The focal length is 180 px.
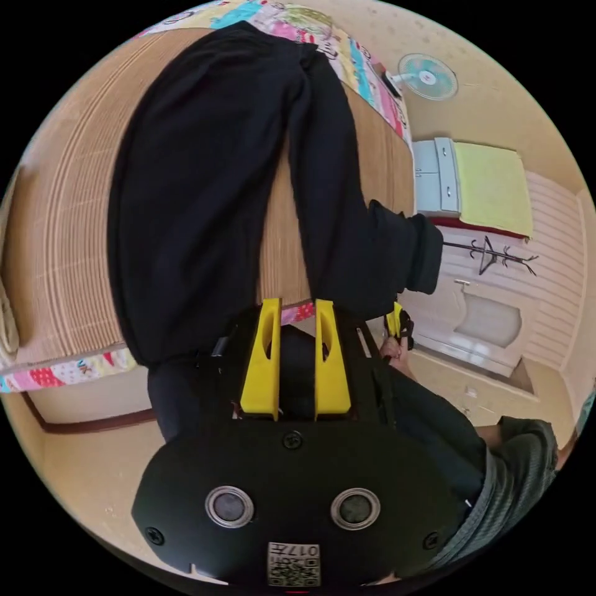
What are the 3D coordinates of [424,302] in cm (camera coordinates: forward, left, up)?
(250.7, -208.4, 2.7)

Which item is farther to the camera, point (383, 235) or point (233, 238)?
point (383, 235)

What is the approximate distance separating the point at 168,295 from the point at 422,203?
2.591 metres

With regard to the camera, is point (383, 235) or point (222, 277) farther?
point (383, 235)

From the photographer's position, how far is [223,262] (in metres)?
0.297

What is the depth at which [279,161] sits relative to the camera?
0.313 metres

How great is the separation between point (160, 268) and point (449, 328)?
10.869 ft

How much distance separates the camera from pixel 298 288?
0.442 metres

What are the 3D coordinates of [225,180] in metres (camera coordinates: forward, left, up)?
(0.250, 0.134, 0.218)

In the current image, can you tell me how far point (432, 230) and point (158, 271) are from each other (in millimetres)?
1077

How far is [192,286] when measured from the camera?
26.6 centimetres

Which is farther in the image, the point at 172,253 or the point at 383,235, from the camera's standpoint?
the point at 383,235

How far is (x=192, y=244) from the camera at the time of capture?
0.818 ft

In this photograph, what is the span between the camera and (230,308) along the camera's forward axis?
1.068 feet

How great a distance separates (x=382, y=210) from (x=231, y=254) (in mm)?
612

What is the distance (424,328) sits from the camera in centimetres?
256.5

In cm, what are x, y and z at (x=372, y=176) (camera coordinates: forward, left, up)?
(55.7, -28.7, 50.5)

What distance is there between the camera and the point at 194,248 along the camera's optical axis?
0.832 ft

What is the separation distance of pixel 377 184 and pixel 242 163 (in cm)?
59.8

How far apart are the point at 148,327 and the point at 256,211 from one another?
11.37 inches

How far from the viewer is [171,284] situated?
0.241m
